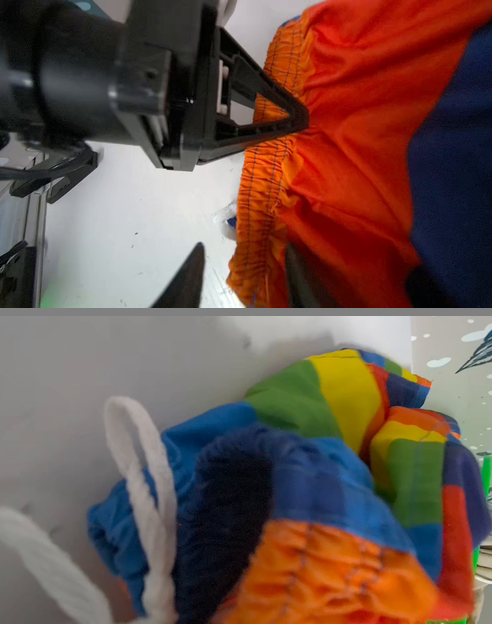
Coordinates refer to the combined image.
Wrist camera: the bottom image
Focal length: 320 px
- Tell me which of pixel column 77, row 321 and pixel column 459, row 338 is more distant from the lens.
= pixel column 459, row 338
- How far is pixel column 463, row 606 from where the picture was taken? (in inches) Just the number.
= 4.3
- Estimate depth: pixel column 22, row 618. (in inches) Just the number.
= 3.0
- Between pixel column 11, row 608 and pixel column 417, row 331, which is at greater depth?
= pixel column 417, row 331
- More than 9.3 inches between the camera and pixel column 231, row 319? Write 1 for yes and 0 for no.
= 0
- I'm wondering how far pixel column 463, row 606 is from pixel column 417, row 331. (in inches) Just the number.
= 18.5
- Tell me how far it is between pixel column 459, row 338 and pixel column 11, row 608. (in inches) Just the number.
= 22.6
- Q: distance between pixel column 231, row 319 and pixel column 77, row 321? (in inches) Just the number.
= 2.7
